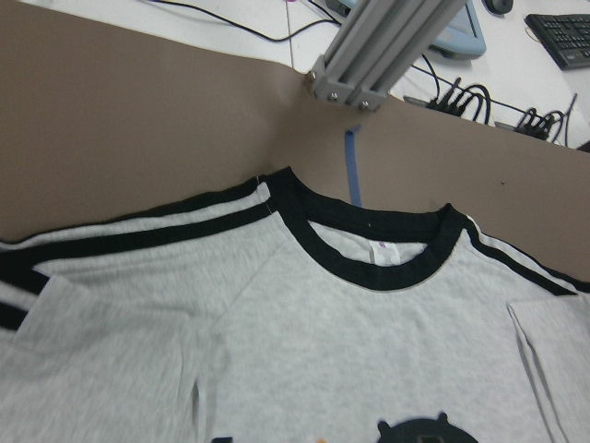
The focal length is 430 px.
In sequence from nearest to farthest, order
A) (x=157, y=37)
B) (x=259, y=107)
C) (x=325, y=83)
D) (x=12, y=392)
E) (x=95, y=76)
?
(x=12, y=392), (x=95, y=76), (x=157, y=37), (x=259, y=107), (x=325, y=83)

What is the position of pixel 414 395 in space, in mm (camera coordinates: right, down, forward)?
(106, 152, 380)

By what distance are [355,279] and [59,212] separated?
241 millimetres

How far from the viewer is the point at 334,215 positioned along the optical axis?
39.6 centimetres

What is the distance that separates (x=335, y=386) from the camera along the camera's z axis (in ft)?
1.122

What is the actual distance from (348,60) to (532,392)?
15.19 inches

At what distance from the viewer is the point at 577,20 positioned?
0.903 metres

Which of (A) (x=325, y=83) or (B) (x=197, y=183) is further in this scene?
(A) (x=325, y=83)

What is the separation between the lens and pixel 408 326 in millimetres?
402

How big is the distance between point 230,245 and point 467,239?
279 millimetres

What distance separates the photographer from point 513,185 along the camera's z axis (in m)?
0.560

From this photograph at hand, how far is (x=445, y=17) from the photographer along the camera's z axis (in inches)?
13.06

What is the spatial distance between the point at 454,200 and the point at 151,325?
36.3cm

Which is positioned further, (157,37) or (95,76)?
(157,37)

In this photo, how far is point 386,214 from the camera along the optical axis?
1.413ft

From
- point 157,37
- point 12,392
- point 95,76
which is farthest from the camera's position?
point 157,37

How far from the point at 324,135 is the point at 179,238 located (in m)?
0.186

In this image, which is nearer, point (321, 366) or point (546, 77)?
point (321, 366)

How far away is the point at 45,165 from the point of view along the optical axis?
283 millimetres

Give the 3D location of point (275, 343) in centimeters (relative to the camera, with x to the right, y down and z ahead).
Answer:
(-1.5, 9.1, 32.7)

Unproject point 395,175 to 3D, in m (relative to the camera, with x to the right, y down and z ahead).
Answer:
(0.108, -0.052, 0.459)

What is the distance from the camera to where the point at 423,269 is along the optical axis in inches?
17.03

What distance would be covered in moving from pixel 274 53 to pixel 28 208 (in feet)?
0.864
